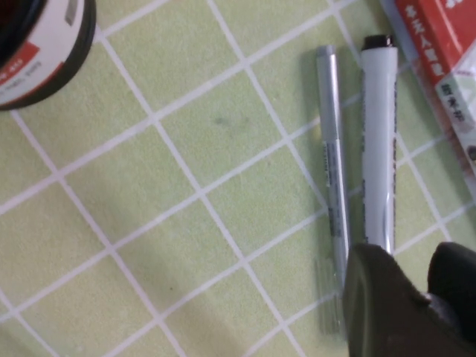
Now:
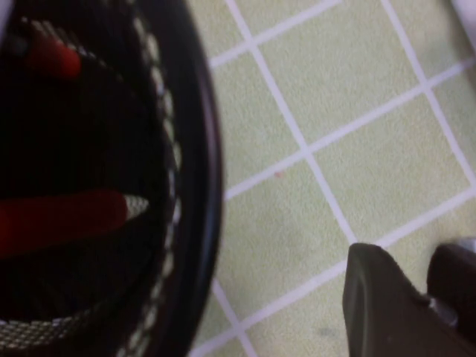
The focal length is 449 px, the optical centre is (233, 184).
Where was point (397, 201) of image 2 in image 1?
[272, 19]
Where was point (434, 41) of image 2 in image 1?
out of view
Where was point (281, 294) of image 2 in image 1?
[184, 93]
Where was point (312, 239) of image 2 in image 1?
[206, 50]
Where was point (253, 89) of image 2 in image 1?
out of view
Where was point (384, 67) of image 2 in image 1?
out of view
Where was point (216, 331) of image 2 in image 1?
[136, 121]
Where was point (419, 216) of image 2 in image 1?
[289, 31]
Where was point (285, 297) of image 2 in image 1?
[187, 96]
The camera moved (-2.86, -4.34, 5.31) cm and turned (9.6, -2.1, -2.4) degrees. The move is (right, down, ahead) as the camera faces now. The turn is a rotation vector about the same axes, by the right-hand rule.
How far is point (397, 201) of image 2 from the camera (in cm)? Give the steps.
Same point in image 1: (272, 19)
Lens distortion: small
Without the rotation = (272, 19) rotated by (-9.6, 2.1, 2.4) degrees = (292, 102)
Disparity in x = 292 - 397 = -105 px
Pixels from centre = 292 - 233 = 59 px
Depth = (focal length * move right - pixels from centre * move ahead) / disparity = (449 * (-2.86) - 59 * 5.31) / (-105) = (-1284.14 - 313.29) / (-105) = -1597.43 / (-105) = 15.2 cm
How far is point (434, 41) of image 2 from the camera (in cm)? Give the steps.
Same point in image 1: out of view, so can't triangulate
Depth ~ 15.7 cm
